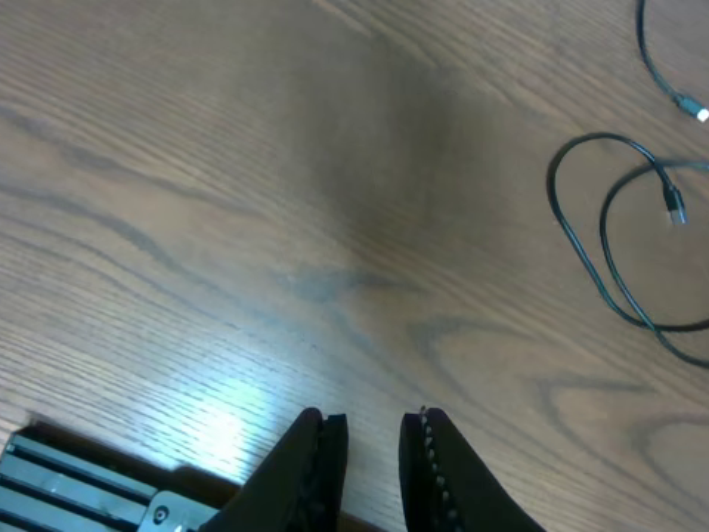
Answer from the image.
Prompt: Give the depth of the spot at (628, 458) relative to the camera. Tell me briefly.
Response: The depth is 38.8 centimetres.

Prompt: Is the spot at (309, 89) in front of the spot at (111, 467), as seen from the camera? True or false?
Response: false

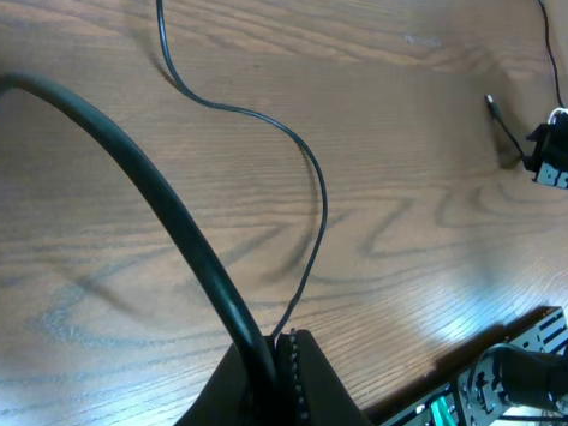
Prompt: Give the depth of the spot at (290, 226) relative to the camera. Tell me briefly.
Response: The depth is 38.2 centimetres.

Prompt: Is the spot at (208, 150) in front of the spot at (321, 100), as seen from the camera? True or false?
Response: true

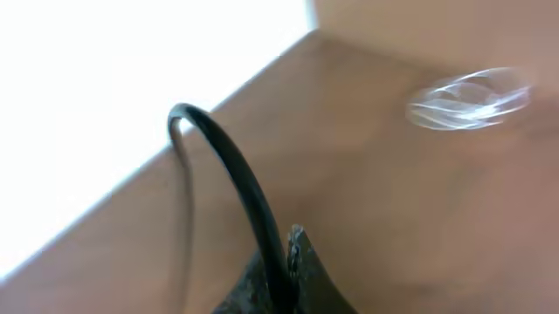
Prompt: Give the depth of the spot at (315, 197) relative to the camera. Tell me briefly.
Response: The depth is 46.1 centimetres.

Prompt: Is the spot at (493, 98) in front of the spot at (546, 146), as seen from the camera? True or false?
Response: false

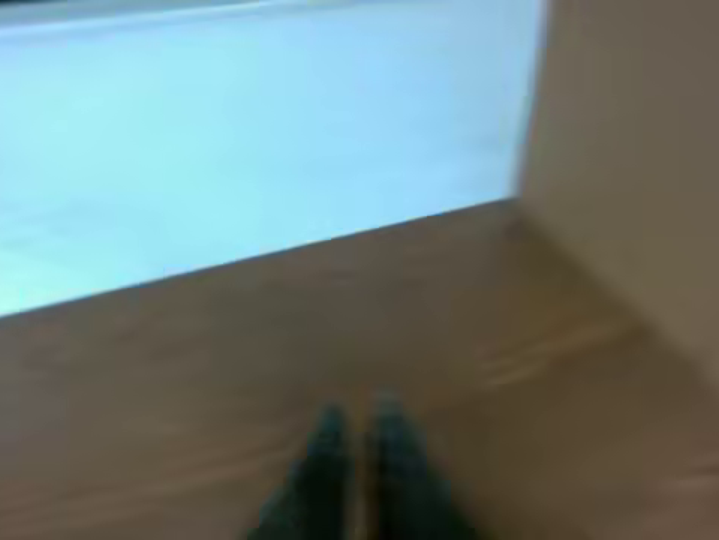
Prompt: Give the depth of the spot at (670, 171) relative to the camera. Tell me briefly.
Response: The depth is 59.1 centimetres.

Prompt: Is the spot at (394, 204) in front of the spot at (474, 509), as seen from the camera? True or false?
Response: false

